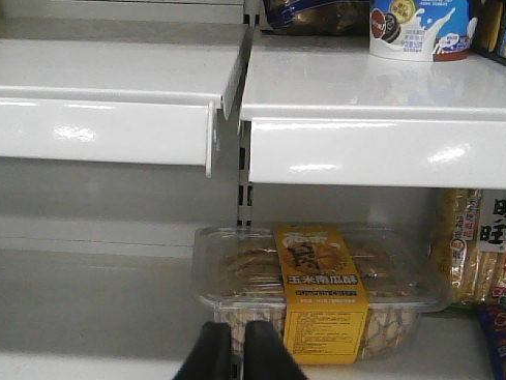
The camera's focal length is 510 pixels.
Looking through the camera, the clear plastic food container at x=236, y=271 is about 0.499m away.
